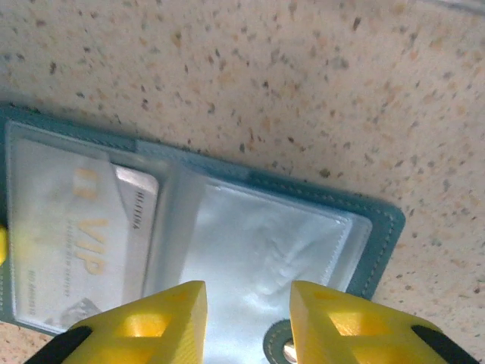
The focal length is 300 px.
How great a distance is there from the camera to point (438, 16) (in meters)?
0.09

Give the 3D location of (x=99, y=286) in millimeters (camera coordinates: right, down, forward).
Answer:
(-65, 46, 133)

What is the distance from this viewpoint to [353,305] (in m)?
0.07

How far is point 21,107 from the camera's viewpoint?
0.11 metres

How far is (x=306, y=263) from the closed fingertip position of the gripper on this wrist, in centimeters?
3.5

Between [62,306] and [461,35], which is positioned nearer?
[461,35]

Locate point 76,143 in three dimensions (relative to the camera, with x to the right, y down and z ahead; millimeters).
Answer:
(-64, -16, 113)

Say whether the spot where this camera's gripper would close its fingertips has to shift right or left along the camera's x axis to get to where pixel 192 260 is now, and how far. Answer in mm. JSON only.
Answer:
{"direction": "left", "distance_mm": 23}

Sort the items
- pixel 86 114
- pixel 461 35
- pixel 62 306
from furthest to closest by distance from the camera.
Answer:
pixel 62 306 → pixel 86 114 → pixel 461 35

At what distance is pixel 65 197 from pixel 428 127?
0.455ft

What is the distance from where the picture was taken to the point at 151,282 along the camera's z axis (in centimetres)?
12.9

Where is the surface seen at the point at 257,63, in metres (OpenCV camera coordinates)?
(0.005, -0.040, 0.098)

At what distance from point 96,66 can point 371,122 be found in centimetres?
9.7

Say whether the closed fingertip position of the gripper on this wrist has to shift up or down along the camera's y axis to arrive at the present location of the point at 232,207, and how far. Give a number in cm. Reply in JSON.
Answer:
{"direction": "up", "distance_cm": 2.6}

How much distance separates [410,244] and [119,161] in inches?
4.52

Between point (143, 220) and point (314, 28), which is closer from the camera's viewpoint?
point (314, 28)

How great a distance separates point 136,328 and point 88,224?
0.07m

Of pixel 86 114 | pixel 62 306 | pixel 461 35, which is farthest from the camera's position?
pixel 62 306

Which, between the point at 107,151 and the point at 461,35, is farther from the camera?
the point at 107,151

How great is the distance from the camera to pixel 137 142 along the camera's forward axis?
110 mm

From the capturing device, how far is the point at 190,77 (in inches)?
3.98

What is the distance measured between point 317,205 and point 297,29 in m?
0.06

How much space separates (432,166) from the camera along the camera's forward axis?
102 millimetres

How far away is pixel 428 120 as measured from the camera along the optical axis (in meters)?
0.10

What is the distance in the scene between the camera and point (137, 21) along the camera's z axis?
0.319ft

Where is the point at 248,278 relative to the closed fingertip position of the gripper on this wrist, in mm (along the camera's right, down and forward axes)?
(1, 4, 30)

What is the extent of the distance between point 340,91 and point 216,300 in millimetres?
95
